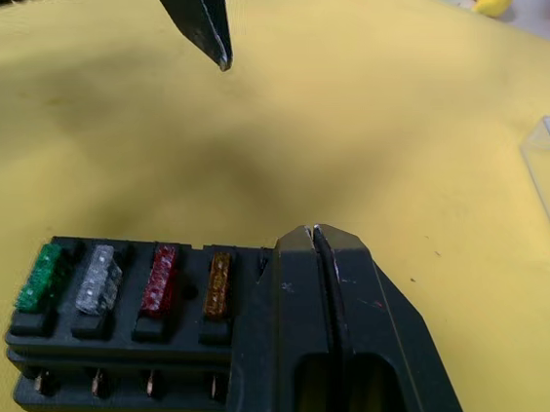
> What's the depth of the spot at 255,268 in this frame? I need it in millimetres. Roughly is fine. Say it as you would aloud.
One hundred twenty-three millimetres.
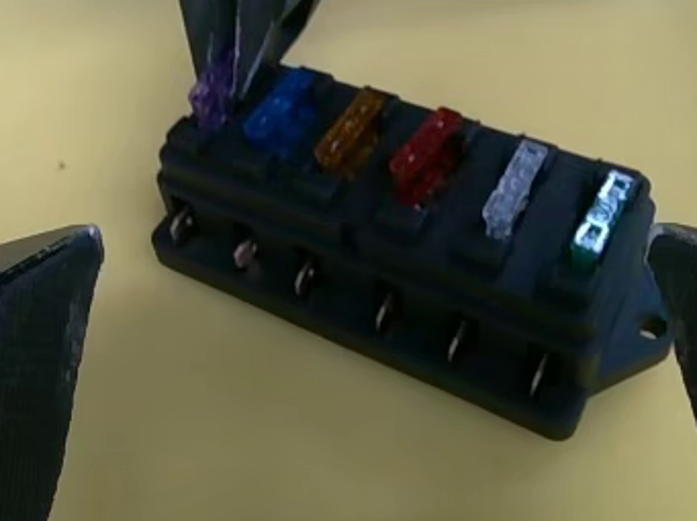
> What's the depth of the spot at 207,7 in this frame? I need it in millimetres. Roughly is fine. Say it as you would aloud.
One hundred forty-six millimetres.
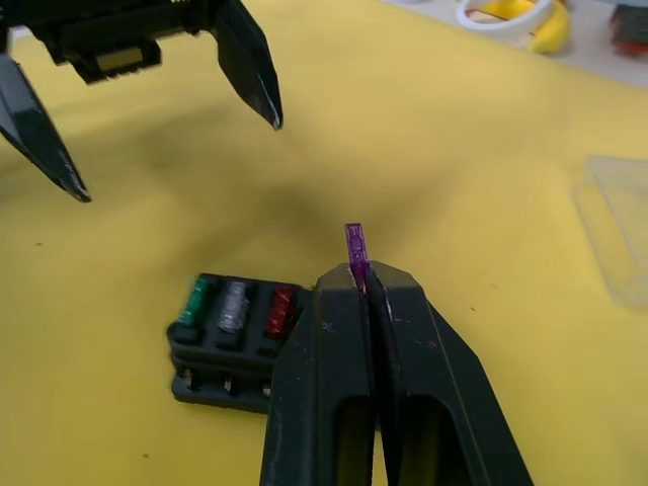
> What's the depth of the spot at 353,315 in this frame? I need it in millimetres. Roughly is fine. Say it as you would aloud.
Sixty-nine millimetres.
